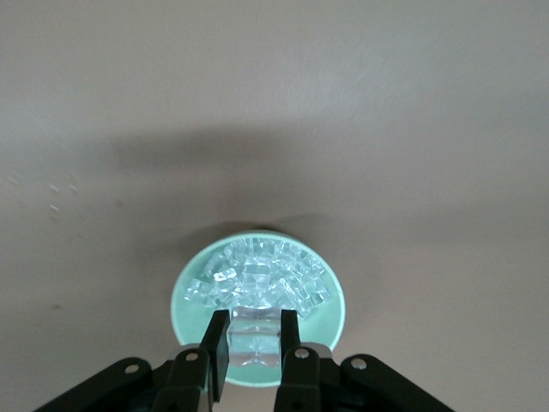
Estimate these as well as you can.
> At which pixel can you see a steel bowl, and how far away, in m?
I can't spot any steel bowl.
